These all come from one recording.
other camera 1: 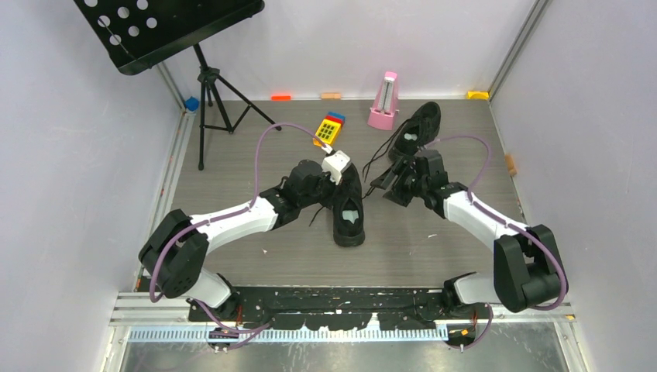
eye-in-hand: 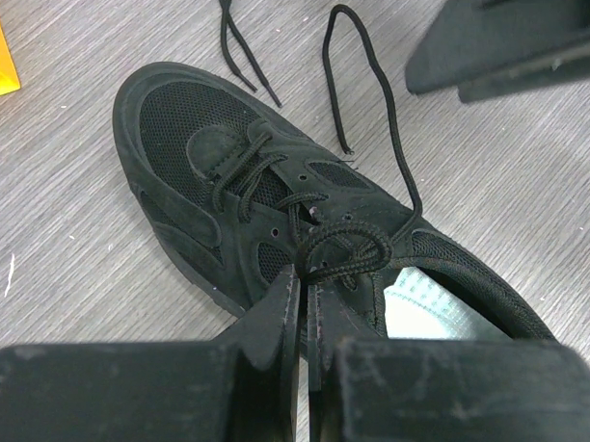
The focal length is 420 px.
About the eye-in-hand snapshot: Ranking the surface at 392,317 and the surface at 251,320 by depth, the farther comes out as the surface at 392,317.
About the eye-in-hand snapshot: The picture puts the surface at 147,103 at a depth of 21.8 cm.
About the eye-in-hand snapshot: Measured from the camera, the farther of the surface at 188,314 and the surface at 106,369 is the surface at 188,314.
